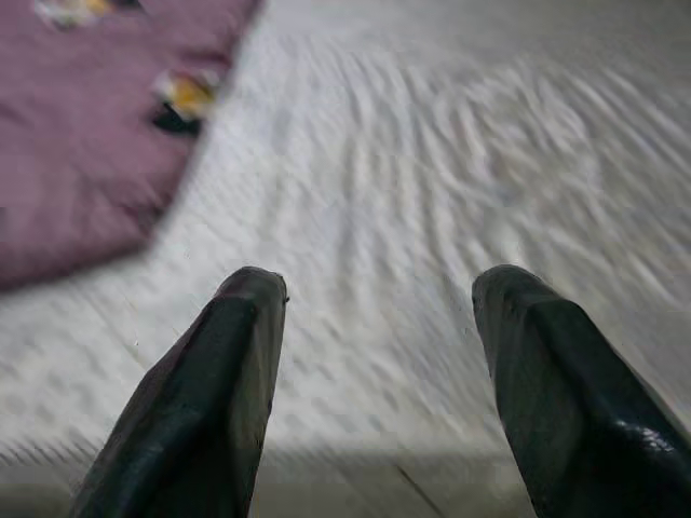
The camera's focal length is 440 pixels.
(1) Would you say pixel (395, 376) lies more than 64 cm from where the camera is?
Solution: No
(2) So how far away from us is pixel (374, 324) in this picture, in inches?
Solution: About 11.6 in
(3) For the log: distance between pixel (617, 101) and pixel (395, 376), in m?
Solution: About 0.531 m
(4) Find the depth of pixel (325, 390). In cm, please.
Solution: About 25.8 cm
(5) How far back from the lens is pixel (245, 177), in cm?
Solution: About 40.3 cm
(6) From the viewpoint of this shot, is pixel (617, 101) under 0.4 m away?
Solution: No
